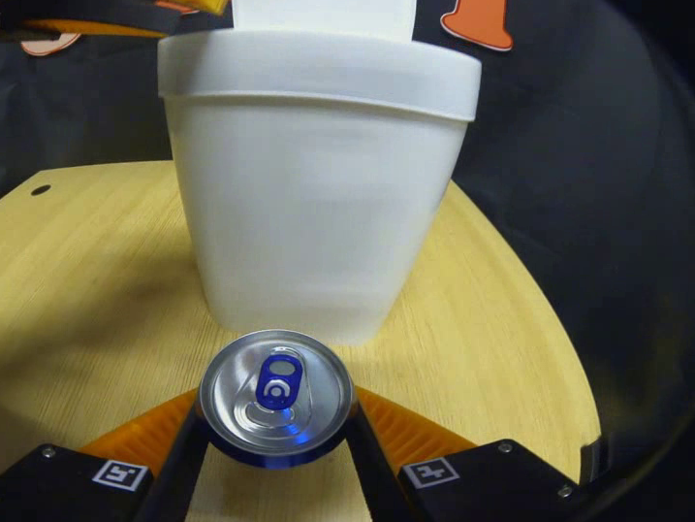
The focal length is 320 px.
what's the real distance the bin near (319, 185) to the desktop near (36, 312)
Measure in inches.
14.1

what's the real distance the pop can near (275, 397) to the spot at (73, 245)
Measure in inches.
16.8

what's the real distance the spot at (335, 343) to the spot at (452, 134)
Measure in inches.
9.1

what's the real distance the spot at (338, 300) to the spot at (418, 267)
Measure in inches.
7.5

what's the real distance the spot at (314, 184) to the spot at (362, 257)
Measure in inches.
2.8

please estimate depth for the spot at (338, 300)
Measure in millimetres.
252

